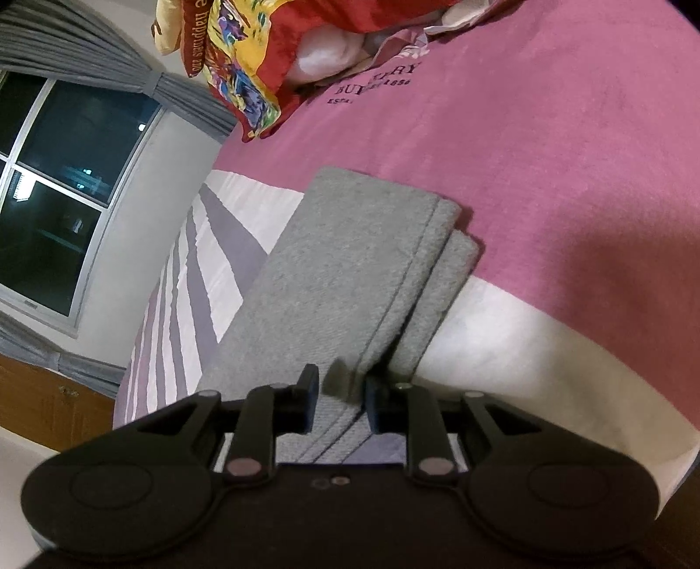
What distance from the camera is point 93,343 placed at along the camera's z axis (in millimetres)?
1763

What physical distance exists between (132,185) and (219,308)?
178.7 centimetres

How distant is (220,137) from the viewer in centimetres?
170.2

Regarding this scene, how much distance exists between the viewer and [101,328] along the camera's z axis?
1.77m

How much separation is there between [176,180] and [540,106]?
6.646ft

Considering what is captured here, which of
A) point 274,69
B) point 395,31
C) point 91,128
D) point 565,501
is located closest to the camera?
point 565,501

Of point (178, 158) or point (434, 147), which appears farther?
point (178, 158)

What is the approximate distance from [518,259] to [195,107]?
1.99m

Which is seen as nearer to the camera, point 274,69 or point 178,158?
point 274,69

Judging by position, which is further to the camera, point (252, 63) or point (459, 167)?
point (252, 63)

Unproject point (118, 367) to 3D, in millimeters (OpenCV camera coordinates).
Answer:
(-1520, 478, 1791)

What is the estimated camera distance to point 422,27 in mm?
241

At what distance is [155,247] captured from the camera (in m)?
1.78

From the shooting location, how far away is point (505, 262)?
0.394 ft

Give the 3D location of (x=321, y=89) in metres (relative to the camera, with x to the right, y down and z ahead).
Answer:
(-0.033, -0.315, 0.424)

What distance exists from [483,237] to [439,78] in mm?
158

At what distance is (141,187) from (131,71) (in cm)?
74.5

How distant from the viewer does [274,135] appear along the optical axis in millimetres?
500

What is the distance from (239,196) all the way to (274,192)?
0.572 feet

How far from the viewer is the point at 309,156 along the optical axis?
0.34 metres

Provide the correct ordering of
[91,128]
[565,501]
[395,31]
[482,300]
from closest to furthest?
[565,501], [482,300], [395,31], [91,128]

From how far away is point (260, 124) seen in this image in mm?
562

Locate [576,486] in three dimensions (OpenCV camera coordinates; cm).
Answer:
(4.4, 3.6, 4.2)
